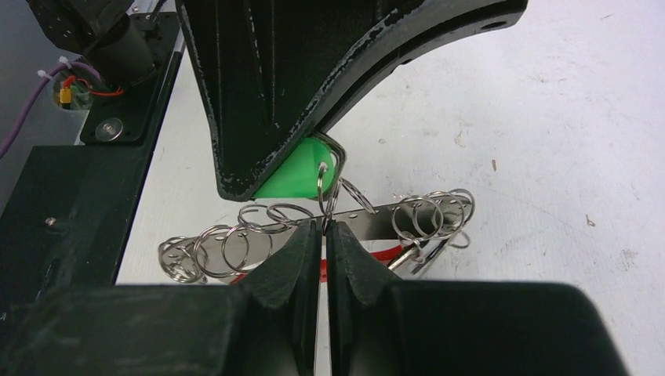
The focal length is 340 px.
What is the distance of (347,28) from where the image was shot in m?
0.096

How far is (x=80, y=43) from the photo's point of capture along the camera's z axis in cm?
31.6

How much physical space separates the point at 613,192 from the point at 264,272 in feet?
1.152

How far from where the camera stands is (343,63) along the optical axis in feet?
0.310

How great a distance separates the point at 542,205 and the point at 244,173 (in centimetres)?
28.7

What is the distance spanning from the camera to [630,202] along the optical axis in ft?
0.986

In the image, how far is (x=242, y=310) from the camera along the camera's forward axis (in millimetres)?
39

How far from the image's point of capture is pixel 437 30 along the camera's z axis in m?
0.105

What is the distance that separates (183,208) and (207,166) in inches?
1.91

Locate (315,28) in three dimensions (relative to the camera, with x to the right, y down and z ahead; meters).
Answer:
(-0.004, -0.047, 0.099)

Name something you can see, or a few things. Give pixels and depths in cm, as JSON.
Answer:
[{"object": "flat silvery strip", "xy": [369, 222], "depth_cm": 15.9}]

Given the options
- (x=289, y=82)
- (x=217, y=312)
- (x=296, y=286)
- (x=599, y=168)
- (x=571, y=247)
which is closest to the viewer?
(x=217, y=312)

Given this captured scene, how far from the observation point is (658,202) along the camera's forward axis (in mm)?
299

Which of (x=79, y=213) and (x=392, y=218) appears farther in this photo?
(x=79, y=213)

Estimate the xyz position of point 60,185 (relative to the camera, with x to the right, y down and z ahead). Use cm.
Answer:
(-27.5, -0.2, 34.3)

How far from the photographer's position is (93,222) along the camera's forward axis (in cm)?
32.4

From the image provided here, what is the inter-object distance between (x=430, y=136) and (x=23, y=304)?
1.321 ft

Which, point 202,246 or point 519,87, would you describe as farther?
point 519,87
